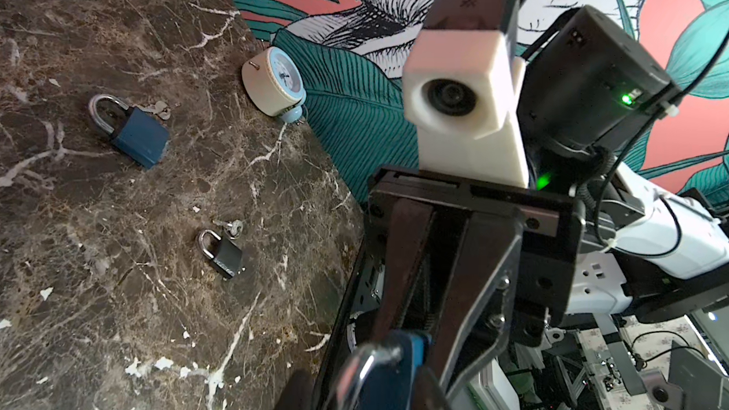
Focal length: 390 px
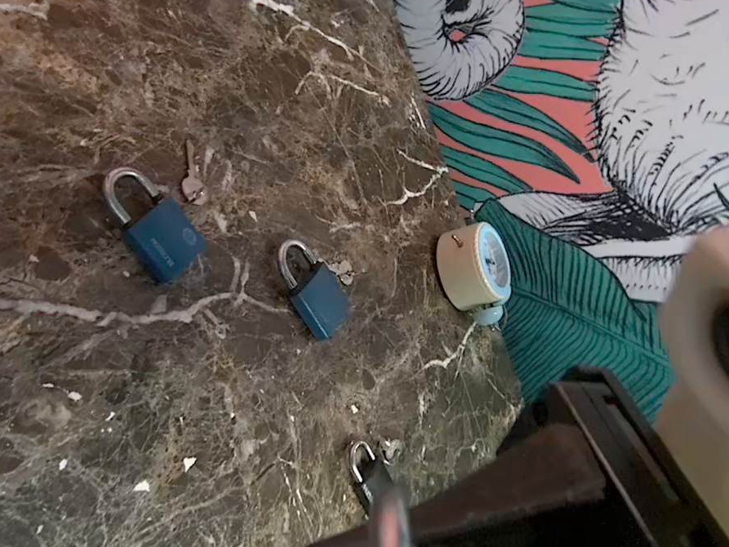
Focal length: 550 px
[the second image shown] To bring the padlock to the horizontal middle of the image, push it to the right.
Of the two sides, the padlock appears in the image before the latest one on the left.
